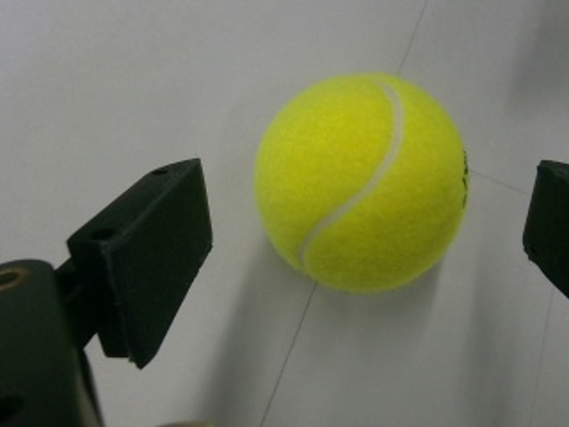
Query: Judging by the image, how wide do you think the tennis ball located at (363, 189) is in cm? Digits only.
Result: 5.9
